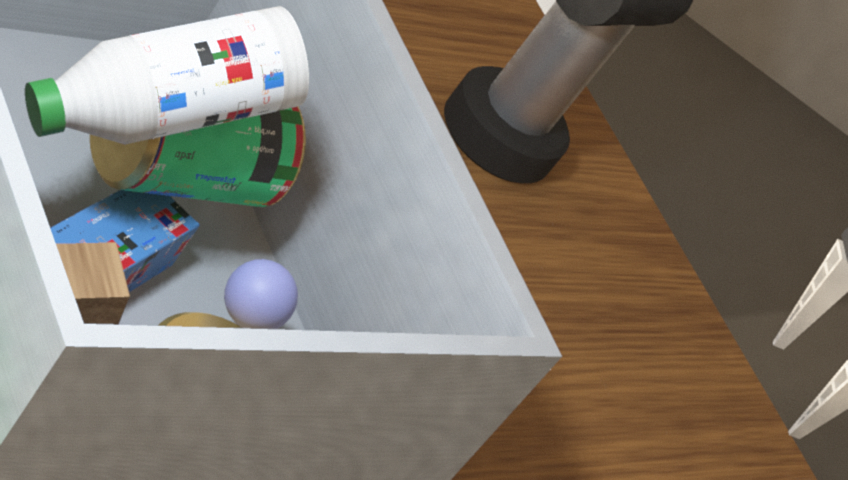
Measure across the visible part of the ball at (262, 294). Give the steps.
Actual size ≈ 4.2 cm
Edge pixels: (224, 294), (297, 294)
Size in the image = 297 - 224 = 73 px
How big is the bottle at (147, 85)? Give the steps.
Actual size ≈ 15.5 cm
Edge pixels: (27, 110), (305, 53)
Size in the image = sqrt((305 - 27)^2 + (110 - 53)^2) = 284 px
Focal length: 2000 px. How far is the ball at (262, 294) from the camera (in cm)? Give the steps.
Distance from the camera = focal length * actual size / size in the image = 2000 * 4.2 / 73 = 115.1 cm
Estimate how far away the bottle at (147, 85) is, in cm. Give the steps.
Distance from the camera = focal length * actual size / size in the image = 2000 * 15.5 / 284 = 109.2 cm
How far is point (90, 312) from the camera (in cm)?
107.3
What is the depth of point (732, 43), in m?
3.707
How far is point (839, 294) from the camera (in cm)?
133.1
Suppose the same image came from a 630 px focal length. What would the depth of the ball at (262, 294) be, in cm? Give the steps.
Distance from the camera = focal length * actual size / size in the image = 630 * 4.2 / 73 = 36.2 cm
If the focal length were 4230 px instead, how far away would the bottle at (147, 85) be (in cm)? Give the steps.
Distance from the camera = focal length * actual size / size in the image = 4230 * 15.5 / 284 = 230.9 cm
